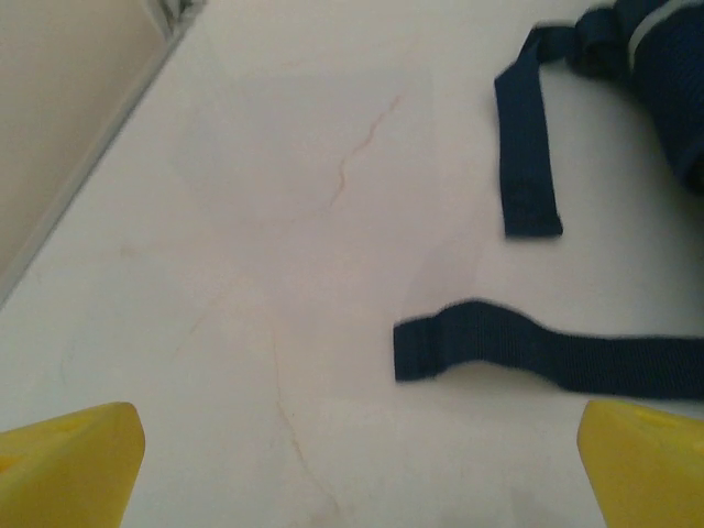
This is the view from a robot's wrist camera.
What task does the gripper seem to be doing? Probably reaching for a strap
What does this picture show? Two yellow gripper fingers face a pale, marked surface where strap ends extend from a dark fabric item at the right.
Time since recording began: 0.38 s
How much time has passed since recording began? 0.38 s
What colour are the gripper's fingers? Yellow
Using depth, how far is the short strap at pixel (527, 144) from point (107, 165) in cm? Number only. 27.0
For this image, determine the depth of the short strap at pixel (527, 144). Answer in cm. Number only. 22.1
